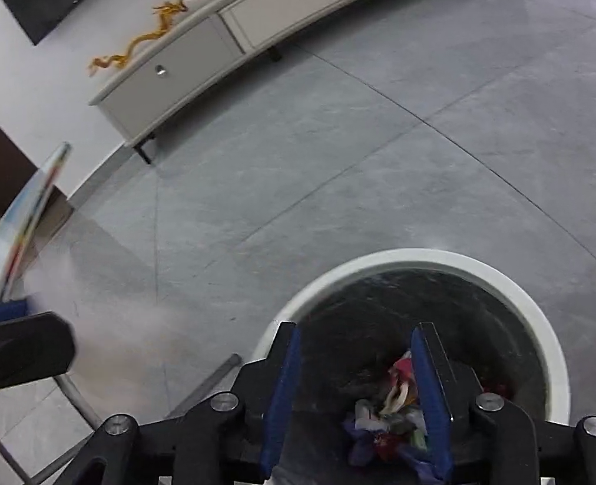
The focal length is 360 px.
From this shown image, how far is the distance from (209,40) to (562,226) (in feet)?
4.52

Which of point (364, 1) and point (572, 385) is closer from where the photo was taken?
point (572, 385)

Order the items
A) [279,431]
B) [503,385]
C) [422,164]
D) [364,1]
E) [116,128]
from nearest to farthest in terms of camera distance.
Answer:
[279,431] → [503,385] → [422,164] → [116,128] → [364,1]

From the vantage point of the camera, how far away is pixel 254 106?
1.30 m

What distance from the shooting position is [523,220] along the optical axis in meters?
0.51

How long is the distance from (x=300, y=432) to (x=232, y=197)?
76.4 cm

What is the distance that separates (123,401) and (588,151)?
44.72 inches

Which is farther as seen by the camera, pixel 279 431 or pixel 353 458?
pixel 353 458

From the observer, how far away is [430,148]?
2.357 feet

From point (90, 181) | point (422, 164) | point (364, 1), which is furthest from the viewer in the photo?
point (90, 181)

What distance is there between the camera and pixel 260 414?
0.08 m

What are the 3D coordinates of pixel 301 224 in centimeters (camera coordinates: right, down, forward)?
(0.8, -3.7, 77.1)

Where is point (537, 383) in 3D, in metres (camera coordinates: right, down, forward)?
(0.158, 0.098, 0.194)

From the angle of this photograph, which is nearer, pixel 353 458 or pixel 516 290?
pixel 516 290

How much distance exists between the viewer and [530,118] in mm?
625

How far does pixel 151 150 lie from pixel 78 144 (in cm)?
47.9

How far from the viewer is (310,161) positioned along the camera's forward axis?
89.9 cm

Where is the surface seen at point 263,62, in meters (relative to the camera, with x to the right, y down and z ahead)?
(-0.188, -0.847, 1.579)

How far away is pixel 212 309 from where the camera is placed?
76.3 cm

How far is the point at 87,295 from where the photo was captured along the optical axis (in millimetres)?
1152

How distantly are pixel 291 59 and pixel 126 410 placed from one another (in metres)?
1.42

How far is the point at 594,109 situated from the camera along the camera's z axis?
550 mm

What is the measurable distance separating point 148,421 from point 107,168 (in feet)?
5.00
